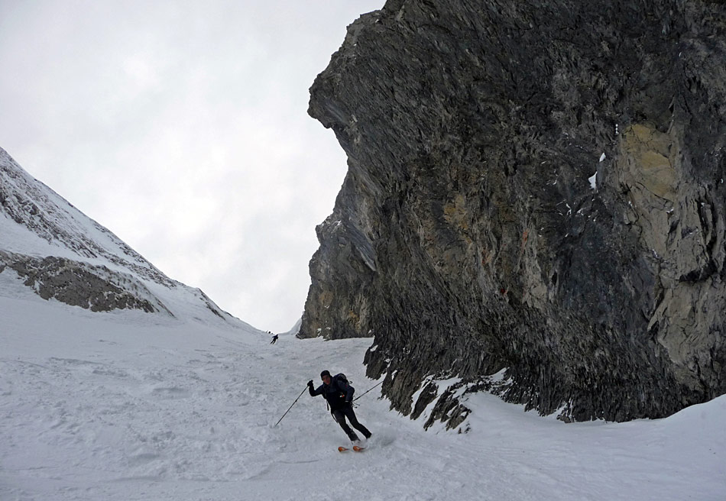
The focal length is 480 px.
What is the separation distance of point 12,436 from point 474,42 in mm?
13870

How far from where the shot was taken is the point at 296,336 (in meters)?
56.7

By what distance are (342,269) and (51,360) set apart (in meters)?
29.1

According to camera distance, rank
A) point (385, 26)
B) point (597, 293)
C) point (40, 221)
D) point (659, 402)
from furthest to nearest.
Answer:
1. point (40, 221)
2. point (385, 26)
3. point (597, 293)
4. point (659, 402)

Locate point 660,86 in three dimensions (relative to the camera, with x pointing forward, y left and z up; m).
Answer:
(8.42, -5.20, 2.87)

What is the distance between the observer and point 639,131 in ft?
28.5

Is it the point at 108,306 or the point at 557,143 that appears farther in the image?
the point at 108,306

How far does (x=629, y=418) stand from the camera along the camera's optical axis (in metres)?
8.73

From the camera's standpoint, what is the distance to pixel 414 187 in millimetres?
17469

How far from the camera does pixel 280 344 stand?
3875 cm

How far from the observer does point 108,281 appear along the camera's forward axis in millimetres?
39469

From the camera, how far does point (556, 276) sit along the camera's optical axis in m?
10.7

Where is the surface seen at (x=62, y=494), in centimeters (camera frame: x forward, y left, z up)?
(690, 431, -350)

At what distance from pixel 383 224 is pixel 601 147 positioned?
12945 mm

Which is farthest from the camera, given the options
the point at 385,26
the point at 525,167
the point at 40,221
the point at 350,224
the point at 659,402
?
the point at 40,221

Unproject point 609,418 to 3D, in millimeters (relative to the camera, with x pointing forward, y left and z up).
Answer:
(9148, -4679, -3185)

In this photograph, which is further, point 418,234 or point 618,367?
point 418,234

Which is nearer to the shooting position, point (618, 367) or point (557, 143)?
point (618, 367)

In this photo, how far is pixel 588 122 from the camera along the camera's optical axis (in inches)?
397

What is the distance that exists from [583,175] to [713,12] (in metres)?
3.67

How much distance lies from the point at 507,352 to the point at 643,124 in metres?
7.10

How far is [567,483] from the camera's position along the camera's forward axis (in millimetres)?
6531

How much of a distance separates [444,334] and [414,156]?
6527 mm
